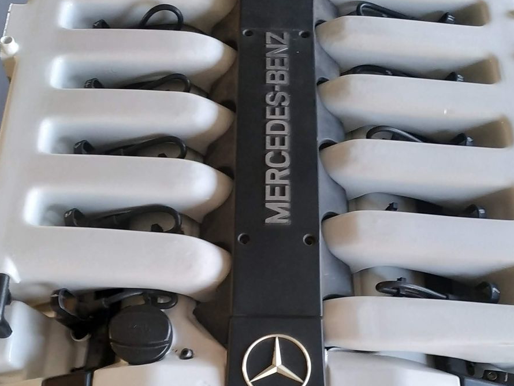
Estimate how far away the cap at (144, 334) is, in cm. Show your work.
Opposite edges: (108, 334), (173, 334)
Physical size ≈ 6.7 cm
Size in the image = 173 − 108 = 65 px
Focal length ≈ 770 px
Depth = focal length × physical size / size in the image = 770 × 6.7 / 65 = 79.4 cm
